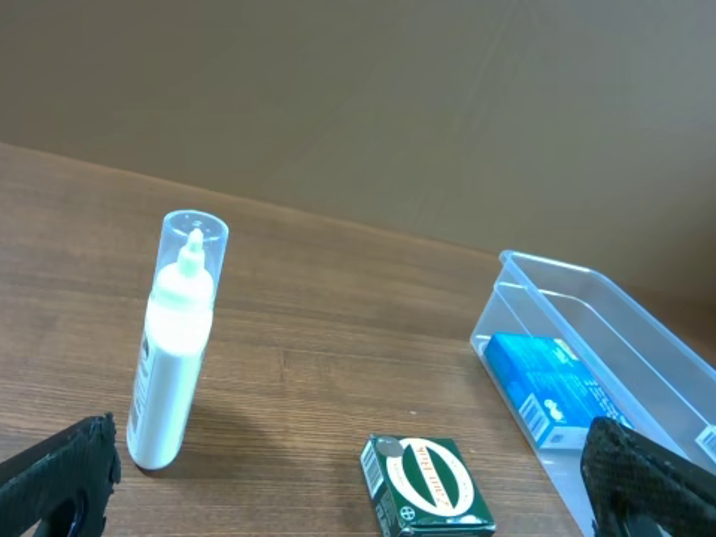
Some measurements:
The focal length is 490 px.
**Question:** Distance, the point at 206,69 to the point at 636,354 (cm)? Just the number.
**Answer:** 51.2

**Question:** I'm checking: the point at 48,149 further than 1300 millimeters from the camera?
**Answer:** no

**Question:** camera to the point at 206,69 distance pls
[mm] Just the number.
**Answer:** 516

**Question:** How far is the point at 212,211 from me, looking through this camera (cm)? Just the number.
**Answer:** 54.4

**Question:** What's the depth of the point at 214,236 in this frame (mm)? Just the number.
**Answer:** 221

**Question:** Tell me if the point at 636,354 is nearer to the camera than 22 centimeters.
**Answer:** no

